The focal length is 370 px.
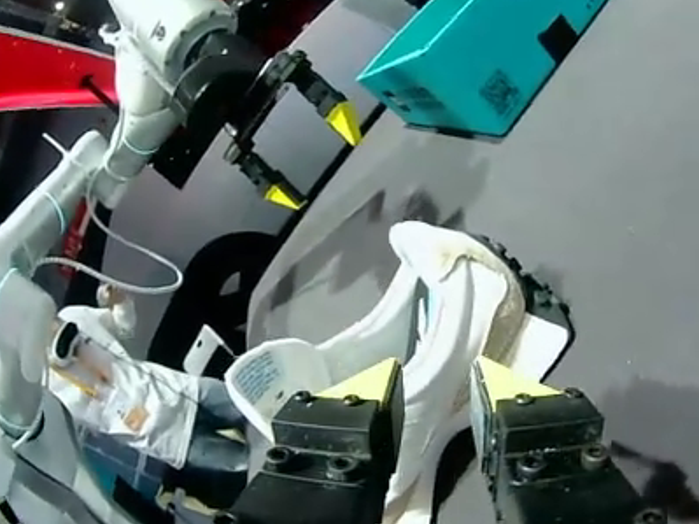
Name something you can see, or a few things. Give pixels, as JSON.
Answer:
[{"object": "shoe", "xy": [414, 332]}]

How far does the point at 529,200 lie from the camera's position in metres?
0.30

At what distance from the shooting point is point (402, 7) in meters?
0.68

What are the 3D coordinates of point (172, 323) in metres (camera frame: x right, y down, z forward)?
(-1.339, 0.468, 2.536)

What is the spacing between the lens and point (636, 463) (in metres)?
0.13

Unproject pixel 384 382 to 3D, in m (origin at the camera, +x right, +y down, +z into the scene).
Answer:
(0.009, 0.036, 0.105)

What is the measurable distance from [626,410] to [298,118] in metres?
2.65

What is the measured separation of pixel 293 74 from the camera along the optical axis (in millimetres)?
297

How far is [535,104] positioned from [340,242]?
399 millimetres

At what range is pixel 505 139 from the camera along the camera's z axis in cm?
38.1

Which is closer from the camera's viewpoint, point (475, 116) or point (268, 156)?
point (475, 116)

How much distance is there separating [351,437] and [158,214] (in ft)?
9.47

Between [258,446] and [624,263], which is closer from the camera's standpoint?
[624,263]

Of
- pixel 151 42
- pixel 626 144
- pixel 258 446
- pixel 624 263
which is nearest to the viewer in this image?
pixel 624 263

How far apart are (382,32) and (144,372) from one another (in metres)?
2.57

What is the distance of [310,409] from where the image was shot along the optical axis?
93mm

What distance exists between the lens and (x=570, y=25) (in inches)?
13.31

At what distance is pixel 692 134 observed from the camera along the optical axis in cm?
16.7
